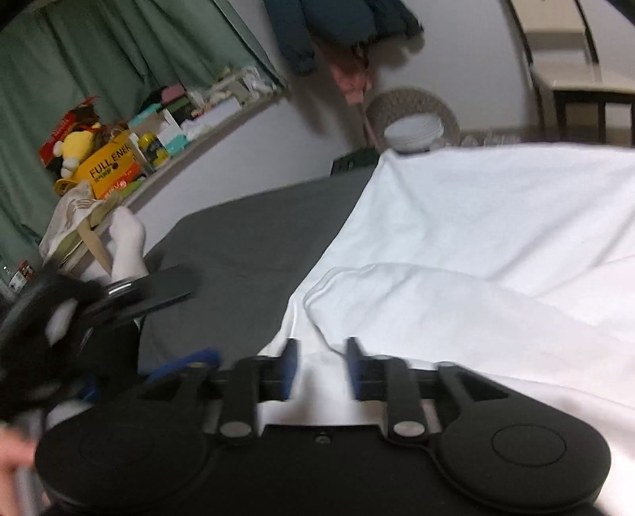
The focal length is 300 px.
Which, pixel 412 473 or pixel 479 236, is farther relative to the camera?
pixel 479 236

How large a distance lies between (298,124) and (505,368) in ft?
4.094

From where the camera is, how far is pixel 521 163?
0.848 feet

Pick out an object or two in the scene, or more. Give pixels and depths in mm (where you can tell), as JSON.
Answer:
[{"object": "green curtain", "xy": [119, 52]}, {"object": "chair", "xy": [572, 76]}, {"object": "woven basket", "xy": [413, 115]}, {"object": "cluttered shelf", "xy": [131, 155]}, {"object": "garment", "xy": [496, 254], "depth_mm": 209}]

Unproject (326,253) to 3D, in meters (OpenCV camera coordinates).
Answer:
(0.002, -0.024, 0.311)

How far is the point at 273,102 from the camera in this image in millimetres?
1031

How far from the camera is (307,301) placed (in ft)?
0.888

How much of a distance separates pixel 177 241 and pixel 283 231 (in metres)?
0.358

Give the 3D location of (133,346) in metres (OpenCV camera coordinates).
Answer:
(-0.302, 0.113, 0.389)

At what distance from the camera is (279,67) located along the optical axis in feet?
3.329

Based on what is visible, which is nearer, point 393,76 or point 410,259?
point 410,259

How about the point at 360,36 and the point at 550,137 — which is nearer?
the point at 360,36

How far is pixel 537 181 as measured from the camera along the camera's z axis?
0.234 m

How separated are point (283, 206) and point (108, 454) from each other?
43.7 cm

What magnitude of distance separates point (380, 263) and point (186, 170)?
0.772 meters

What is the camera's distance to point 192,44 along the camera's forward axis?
2.920 feet

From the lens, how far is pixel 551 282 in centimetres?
16.7

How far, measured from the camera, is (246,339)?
28.2 cm
